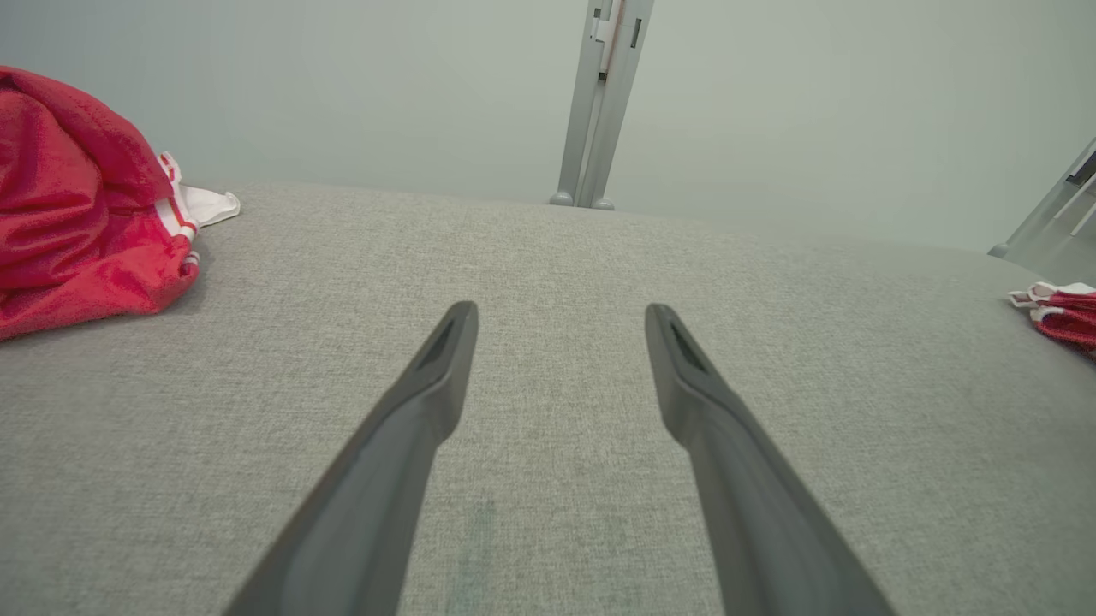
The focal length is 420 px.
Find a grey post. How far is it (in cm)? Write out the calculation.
Location: (599, 103)
Edge pixels: (573, 96), (626, 106)
Span in pixels = sqrt((626 - 573)**2 + (106 - 96)**2) = 54 px
Physical span ~ 8.0 cm
Depth = focal length * physical span / span in pixels = 420 * 8.0 / 54 = 62.2 cm
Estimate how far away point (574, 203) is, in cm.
72.2
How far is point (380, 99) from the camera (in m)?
0.590
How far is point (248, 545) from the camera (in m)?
0.136
